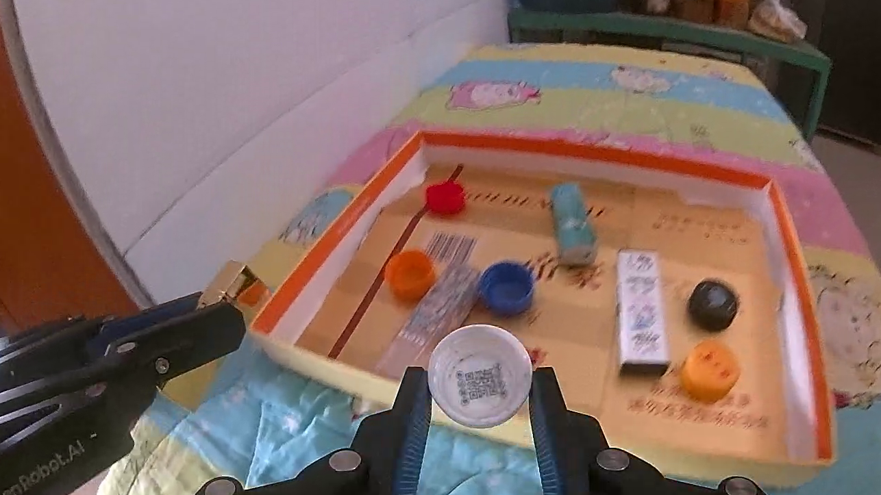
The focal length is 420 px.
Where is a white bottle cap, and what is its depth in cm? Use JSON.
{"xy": [481, 375], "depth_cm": 12.0}
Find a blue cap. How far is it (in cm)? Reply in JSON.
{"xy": [505, 286], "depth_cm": 23.8}
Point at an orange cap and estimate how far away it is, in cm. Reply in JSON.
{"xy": [410, 273], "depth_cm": 25.6}
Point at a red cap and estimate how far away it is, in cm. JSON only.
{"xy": [446, 197], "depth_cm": 30.3}
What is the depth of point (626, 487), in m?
0.070
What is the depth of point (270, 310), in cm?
22.0
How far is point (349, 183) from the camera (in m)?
0.366
